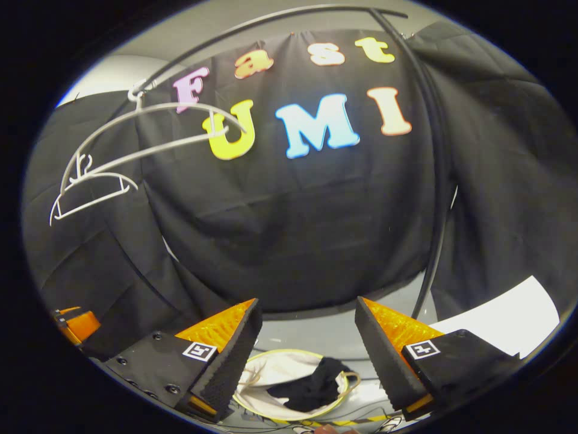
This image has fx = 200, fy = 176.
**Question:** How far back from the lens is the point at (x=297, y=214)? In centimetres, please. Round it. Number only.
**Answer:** 88

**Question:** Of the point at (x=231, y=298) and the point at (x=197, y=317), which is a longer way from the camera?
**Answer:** point at (x=231, y=298)

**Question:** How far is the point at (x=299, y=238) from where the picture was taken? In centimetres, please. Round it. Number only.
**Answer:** 90

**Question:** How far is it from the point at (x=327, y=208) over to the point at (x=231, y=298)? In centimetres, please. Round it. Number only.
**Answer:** 78

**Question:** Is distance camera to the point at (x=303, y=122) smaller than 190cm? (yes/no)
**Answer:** Yes

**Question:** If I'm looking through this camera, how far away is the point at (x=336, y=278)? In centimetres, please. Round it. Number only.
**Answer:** 93

